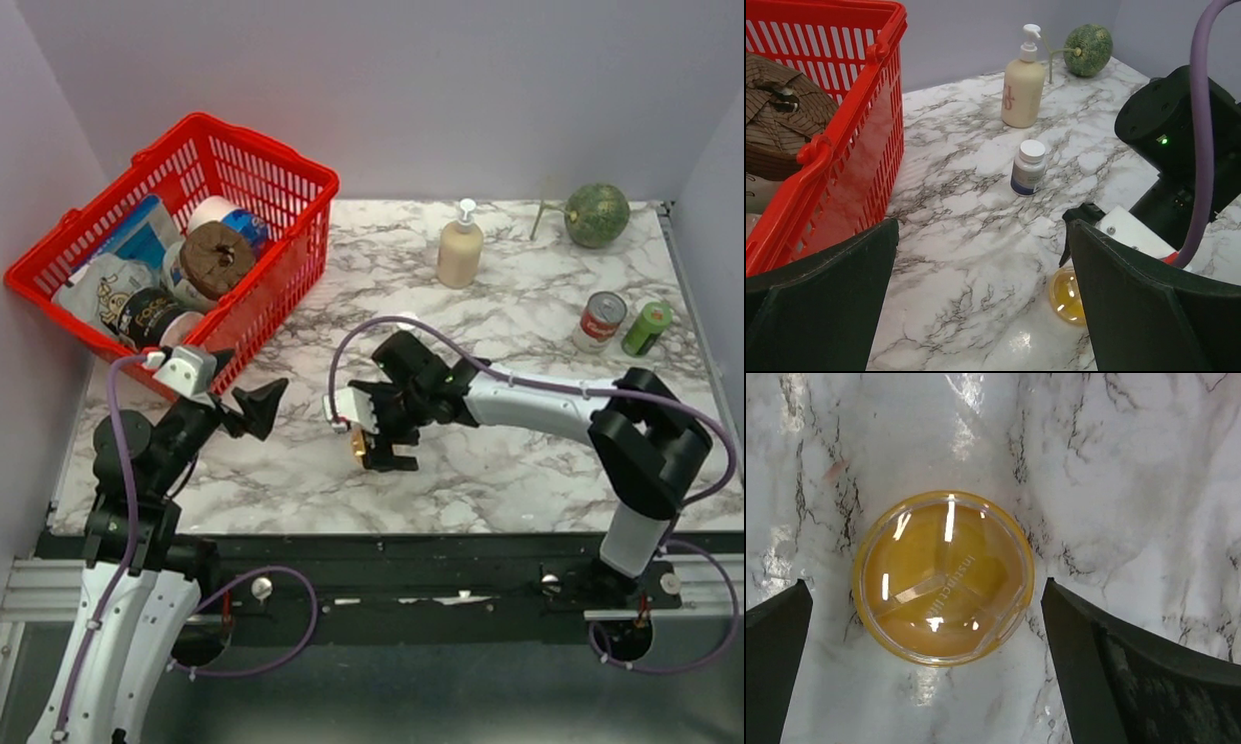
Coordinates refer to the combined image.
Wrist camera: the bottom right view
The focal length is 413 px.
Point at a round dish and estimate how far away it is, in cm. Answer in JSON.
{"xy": [942, 577], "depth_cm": 17.8}
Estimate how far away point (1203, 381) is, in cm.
18.3
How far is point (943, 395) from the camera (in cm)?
17.4
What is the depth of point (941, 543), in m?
0.175
